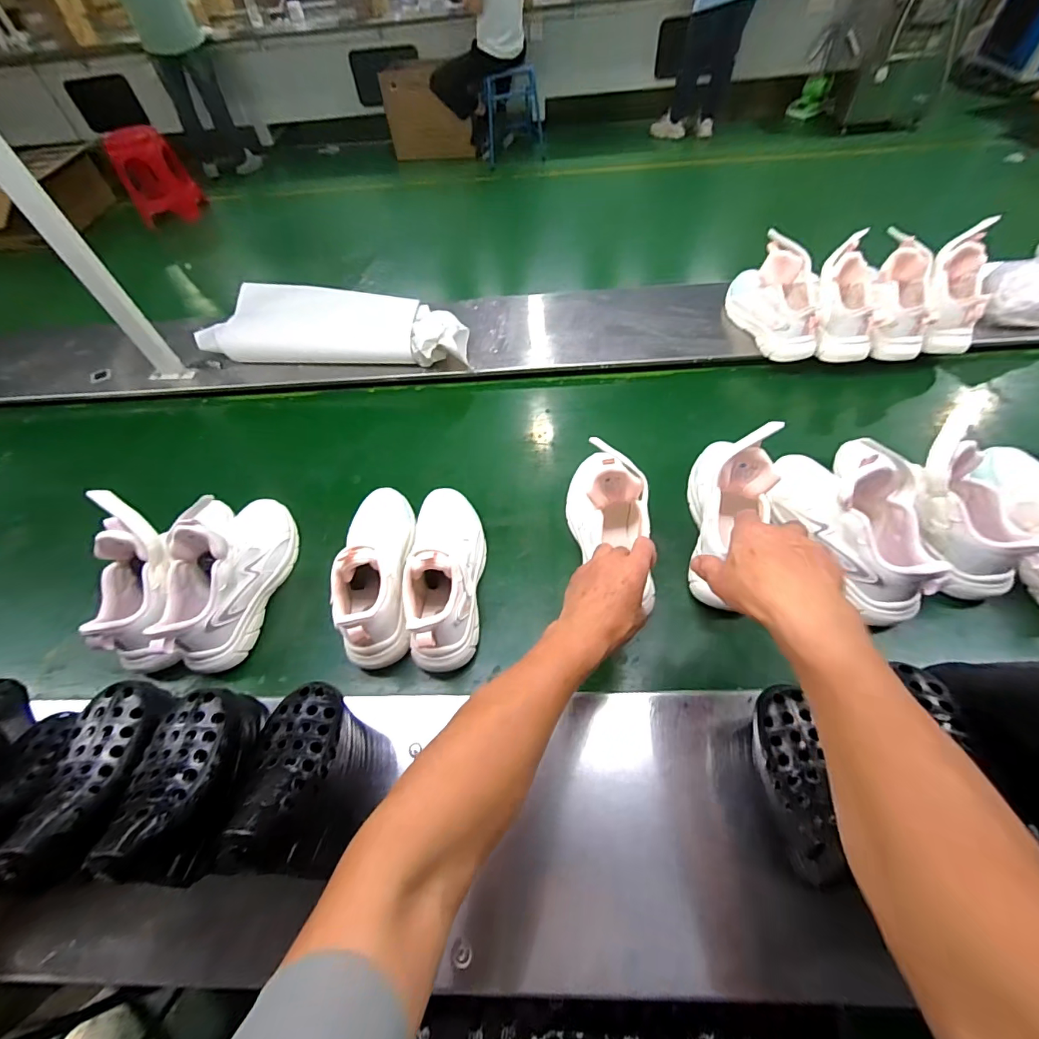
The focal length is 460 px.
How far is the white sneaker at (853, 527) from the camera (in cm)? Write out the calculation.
Edges: (783, 456), (915, 616)
Actual size across the line of sight ≈ 24.9 cm
Size in pixels = sqrt((915 - 783)^2 + (616 - 456)^2) = 207 px
Depth = focal length * actual size / size in pixels = 460 * 24.9 / 207 = 55.3 cm
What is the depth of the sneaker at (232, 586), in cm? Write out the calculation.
Edges: (216, 499), (216, 673)
Actual size across the line of sight ≈ 22.0 cm
Size in pixels = 673 - 499 = 174 px
Depth = focal length * actual size / size in pixels = 460 * 22.0 / 174 = 58.2 cm
